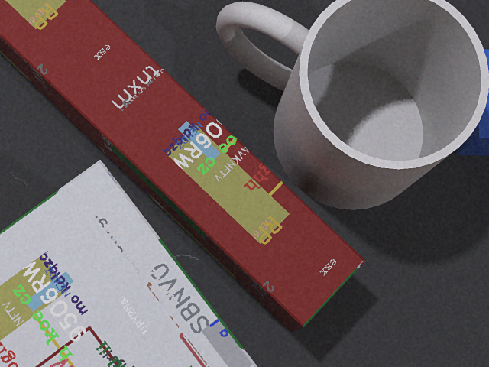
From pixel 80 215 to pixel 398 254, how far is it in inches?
7.93

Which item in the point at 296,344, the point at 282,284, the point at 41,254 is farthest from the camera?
the point at 296,344

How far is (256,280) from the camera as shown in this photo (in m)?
0.413

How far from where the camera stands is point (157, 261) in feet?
0.980

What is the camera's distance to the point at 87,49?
424 millimetres

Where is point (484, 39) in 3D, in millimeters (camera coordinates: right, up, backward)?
(111, 67, -485)

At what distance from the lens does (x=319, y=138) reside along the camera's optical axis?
0.383 m

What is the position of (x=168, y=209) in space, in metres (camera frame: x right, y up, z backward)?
(-0.032, -0.011, -0.444)

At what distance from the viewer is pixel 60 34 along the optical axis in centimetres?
42.5

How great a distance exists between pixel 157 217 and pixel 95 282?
16.3 centimetres

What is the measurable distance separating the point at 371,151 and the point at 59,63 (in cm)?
14.2

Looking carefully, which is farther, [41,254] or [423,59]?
[423,59]

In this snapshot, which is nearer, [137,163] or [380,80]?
[137,163]

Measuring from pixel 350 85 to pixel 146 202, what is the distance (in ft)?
0.346

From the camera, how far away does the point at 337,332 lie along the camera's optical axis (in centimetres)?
45.5

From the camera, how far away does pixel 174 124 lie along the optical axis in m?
0.421

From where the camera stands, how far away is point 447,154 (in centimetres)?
37.7

